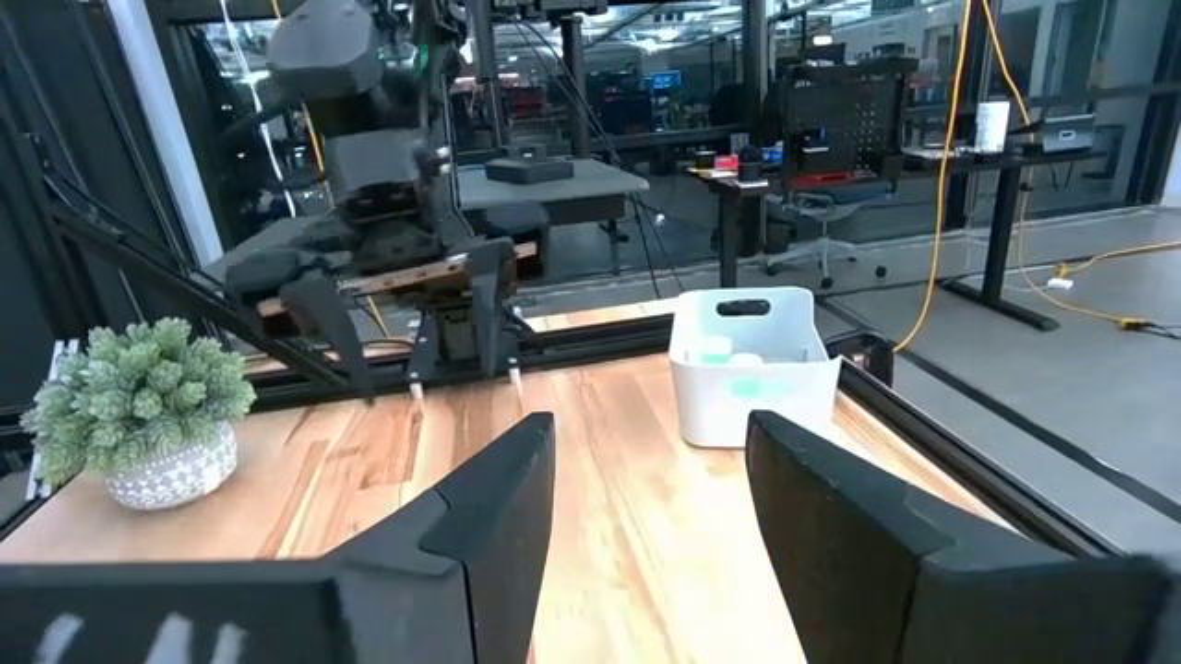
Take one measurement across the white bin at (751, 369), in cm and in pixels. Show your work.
True span ≈ 13.1 cm
Opposite edges: (673, 371), (841, 363)
Apparent span = √((841 − 673)² + (371 − 363)²) = 168 px
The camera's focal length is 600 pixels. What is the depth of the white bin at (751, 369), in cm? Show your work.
Depth = focal length × true span / apparent span = 600 × 13.1 / 168 = 46.8 cm
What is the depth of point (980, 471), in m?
0.427
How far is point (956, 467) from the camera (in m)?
0.446
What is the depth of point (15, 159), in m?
0.523
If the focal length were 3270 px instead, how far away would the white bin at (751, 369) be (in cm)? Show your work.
Depth = focal length × true span / apparent span = 3270 × 13.1 / 168 = 255.0 cm
